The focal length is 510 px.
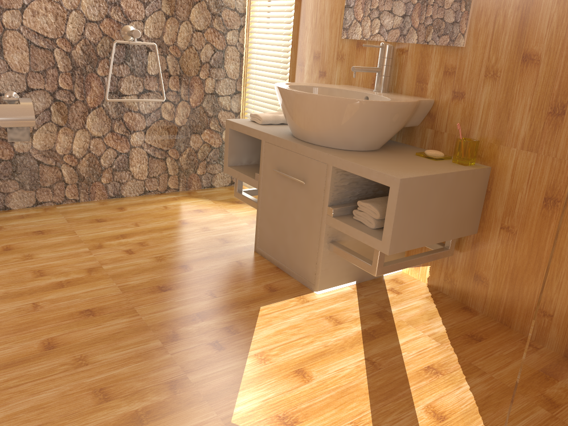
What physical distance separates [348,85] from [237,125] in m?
0.56

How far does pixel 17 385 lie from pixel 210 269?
3.01ft

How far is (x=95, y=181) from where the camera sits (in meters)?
2.83

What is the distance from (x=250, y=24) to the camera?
10.1ft

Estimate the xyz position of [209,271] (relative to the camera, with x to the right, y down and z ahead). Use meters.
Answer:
(-0.32, 0.25, 2.15)

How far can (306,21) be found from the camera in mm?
2642

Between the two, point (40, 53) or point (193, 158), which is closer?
point (40, 53)

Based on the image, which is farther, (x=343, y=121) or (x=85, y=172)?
(x=85, y=172)

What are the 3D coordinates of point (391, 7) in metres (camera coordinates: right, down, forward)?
(0.46, -0.88, 2.16)

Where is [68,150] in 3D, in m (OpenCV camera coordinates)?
(-1.15, -0.34, 2.70)

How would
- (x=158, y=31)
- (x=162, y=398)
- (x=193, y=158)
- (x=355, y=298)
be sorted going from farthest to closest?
(x=193, y=158) > (x=158, y=31) > (x=355, y=298) > (x=162, y=398)

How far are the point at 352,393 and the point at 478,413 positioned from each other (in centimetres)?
35

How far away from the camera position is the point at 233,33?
3036mm

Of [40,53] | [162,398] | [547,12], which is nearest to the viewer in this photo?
[162,398]

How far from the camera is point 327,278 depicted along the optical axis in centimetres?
203

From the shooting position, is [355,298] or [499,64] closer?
[499,64]

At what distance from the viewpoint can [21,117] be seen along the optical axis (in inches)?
93.9

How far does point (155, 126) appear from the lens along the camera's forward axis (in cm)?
294

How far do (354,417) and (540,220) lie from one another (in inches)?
37.6

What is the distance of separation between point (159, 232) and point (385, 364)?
137cm

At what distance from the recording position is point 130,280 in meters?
2.02

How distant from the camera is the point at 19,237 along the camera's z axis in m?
2.33

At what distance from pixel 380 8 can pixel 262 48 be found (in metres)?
0.96
